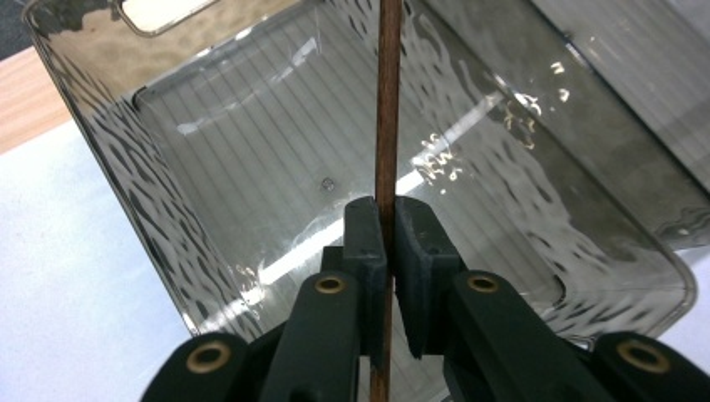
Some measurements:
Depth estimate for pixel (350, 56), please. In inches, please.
9.4in

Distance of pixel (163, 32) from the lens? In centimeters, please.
21.7cm

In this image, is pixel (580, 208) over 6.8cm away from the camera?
Yes

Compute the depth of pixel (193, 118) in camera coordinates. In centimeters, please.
23.1cm

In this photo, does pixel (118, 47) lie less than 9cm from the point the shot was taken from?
No

